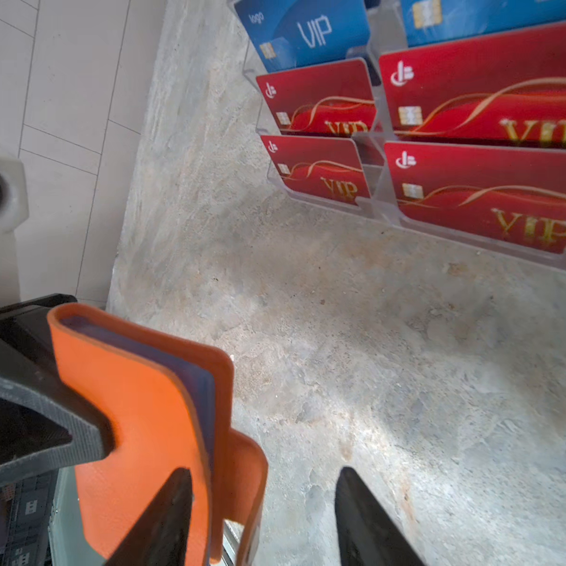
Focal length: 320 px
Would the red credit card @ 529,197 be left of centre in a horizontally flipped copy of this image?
yes
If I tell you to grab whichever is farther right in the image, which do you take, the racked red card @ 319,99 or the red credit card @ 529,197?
the red credit card
